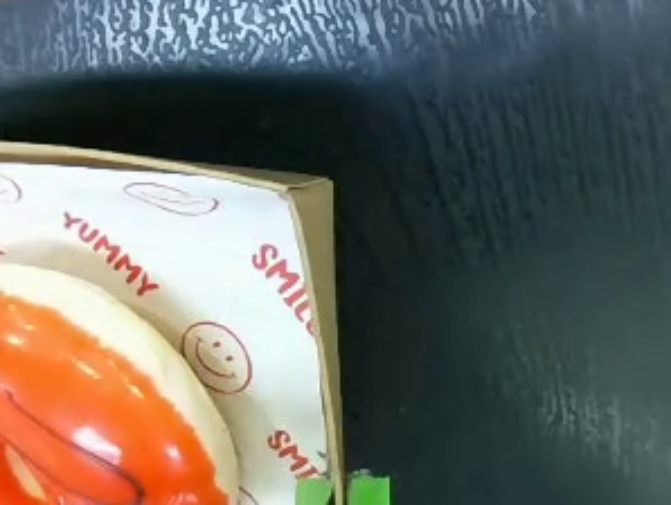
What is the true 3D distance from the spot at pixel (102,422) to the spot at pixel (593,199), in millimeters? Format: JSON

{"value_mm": 122}

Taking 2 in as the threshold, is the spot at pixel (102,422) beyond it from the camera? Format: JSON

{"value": true}

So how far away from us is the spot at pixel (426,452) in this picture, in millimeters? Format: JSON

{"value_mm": 217}

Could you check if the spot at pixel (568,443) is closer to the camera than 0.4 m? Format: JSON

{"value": true}

